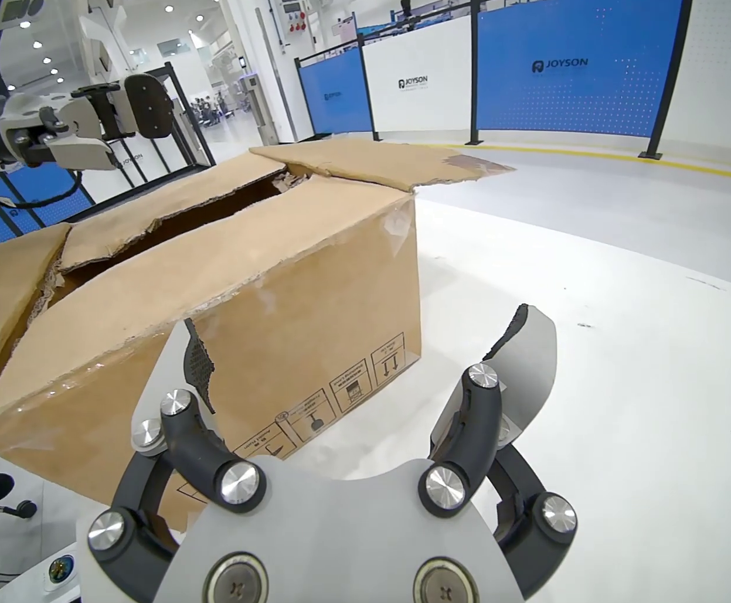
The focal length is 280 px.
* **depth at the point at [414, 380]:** 0.252 m.
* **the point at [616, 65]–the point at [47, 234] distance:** 3.056 m.
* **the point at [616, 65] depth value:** 1.776 m.
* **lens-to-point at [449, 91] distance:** 2.684 m.
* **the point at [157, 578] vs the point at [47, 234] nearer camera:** The point at [157, 578].
